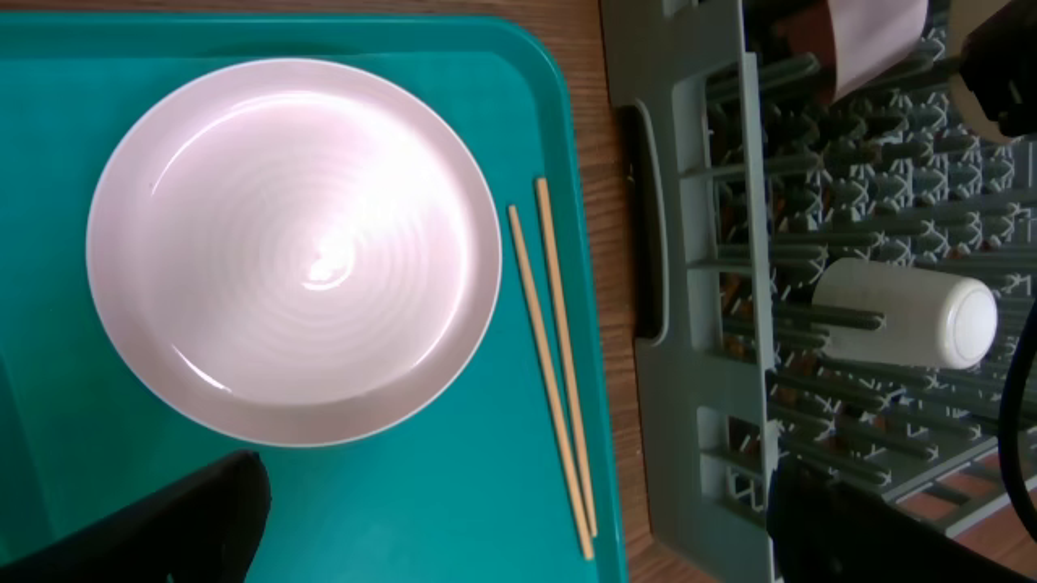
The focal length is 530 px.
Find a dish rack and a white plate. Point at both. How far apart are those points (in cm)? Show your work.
Dish rack: pixel (786, 185), depth ≈ 39.0 cm
White plate: pixel (294, 232), depth ≈ 26.0 cm
Difference in the image plane ≈ 31.4 cm
Depth difference = 39.0 − 26.0 = 13.0 cm
Total distance = √(difference in the image plane² + depth difference²) = √(31.4² + 13.0²) = 34.0 cm
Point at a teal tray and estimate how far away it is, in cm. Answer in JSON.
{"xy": [430, 502], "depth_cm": 30.6}
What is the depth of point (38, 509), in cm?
22.9
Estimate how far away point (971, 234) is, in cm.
46.5
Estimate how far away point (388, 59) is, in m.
0.276
